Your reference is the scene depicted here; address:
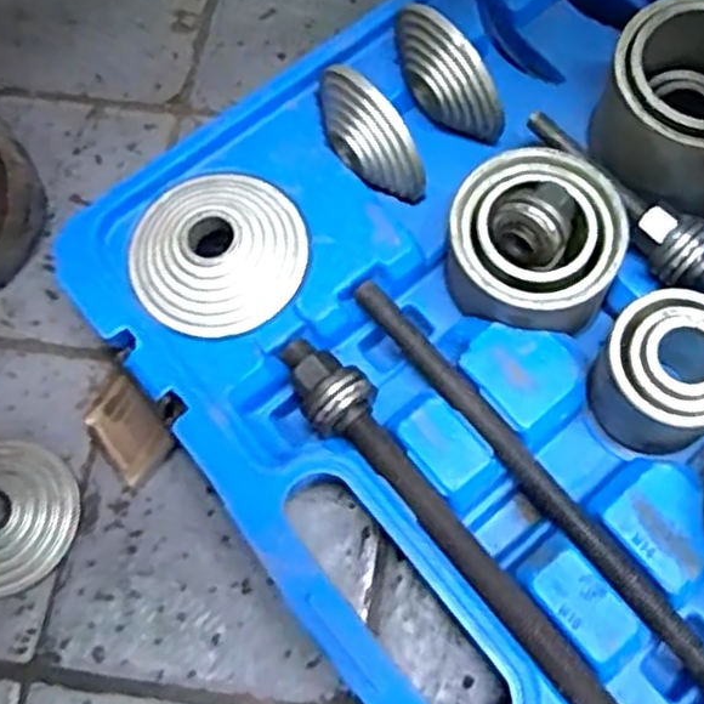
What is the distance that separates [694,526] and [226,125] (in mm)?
299

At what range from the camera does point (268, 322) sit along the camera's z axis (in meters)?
0.42

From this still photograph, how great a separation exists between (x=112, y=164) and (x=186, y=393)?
7.05 inches

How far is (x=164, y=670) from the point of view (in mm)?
419

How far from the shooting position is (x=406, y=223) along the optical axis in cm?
44.1

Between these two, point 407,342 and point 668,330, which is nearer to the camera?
point 668,330

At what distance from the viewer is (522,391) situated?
40.0 centimetres

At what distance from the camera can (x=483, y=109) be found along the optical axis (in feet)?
1.42

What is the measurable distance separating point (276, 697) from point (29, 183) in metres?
0.30

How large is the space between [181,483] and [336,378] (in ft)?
0.34

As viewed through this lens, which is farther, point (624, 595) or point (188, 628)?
point (188, 628)

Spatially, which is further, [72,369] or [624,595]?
[72,369]

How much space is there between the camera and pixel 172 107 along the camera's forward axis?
0.52 m

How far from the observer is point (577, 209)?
1.342 ft

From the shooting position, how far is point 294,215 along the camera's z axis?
438mm

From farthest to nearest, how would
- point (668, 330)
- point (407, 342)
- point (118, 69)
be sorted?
point (118, 69) > point (407, 342) > point (668, 330)

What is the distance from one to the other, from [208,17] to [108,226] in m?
0.18

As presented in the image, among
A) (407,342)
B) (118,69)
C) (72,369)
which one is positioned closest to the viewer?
(407,342)

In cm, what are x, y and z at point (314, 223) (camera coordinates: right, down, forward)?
(-1.8, -6.5, 43.5)

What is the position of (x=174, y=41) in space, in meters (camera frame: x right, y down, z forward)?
(-0.110, -0.193, 0.531)

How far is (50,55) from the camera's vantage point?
0.53 metres

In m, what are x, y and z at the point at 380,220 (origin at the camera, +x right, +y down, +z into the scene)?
(0.015, -0.067, 0.433)

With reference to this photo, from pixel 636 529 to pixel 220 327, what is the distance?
8.45 inches
